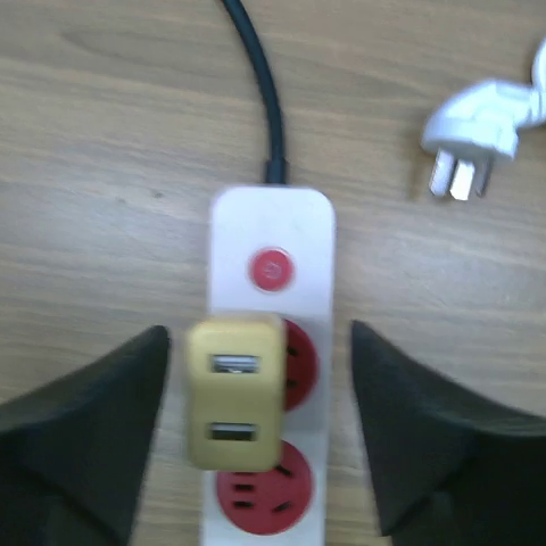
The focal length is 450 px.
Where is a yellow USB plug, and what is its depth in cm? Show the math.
Position in the image: (236, 393)
Edges: (235, 314), (235, 471)
Apparent size = 471 - 314 = 157 px
True size ~ 4.2 cm
Depth = focal length * true size / apparent size = 450 * 4.2 / 157 = 12.0 cm
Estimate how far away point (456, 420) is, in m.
0.070
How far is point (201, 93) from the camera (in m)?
0.195
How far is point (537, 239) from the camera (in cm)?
19.7
